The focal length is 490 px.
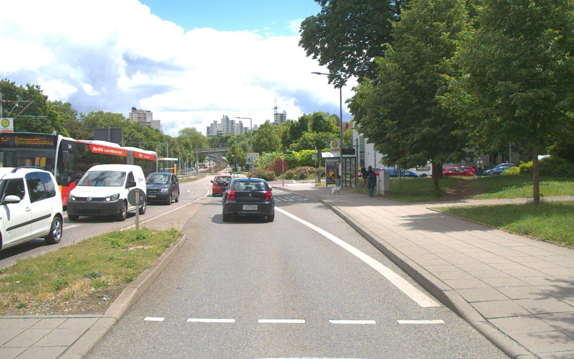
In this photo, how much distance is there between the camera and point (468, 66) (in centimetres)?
1444

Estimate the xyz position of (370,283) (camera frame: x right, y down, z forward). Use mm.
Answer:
(1193, 1424, 7044)

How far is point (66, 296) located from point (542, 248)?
306 inches

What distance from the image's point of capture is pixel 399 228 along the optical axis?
1252 centimetres

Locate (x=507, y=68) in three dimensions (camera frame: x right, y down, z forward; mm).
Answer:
(6562, -3150, 14548)

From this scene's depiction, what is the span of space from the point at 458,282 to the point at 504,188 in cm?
1898

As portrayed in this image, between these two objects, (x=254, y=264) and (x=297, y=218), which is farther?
(x=297, y=218)

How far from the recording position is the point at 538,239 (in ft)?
32.8

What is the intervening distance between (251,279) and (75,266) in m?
2.56

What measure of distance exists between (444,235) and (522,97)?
5276mm

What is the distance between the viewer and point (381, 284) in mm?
7074

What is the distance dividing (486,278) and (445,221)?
23.9 feet

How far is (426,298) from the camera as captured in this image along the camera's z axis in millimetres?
6193

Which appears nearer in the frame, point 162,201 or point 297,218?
point 297,218

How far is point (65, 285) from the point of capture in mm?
6071

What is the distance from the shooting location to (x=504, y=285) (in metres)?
6.24

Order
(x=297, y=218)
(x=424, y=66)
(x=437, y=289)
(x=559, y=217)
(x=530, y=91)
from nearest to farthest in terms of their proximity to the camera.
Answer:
(x=437, y=289)
(x=559, y=217)
(x=530, y=91)
(x=297, y=218)
(x=424, y=66)

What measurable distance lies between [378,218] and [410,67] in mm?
10196

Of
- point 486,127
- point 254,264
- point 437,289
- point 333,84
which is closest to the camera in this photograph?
point 437,289

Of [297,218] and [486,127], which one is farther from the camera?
[297,218]

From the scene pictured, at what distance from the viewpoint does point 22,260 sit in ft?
28.9

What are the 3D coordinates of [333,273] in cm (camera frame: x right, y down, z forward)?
(74, 142, 784)

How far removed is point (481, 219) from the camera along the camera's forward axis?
13.5m
